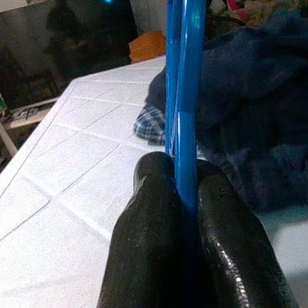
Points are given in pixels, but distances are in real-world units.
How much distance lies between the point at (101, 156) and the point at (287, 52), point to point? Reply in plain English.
Somewhere around 23.9 cm.

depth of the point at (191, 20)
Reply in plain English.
I'd estimate 7.2 cm.

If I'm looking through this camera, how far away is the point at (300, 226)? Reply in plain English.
The depth is 17.9 cm.

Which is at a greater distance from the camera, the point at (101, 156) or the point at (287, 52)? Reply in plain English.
My answer is the point at (101, 156).

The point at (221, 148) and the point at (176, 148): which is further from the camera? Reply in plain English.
The more distant is the point at (221, 148).

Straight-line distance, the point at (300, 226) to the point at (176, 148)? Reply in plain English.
Approximately 15.0 cm.

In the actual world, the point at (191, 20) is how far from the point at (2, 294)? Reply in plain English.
21.4 cm or so.

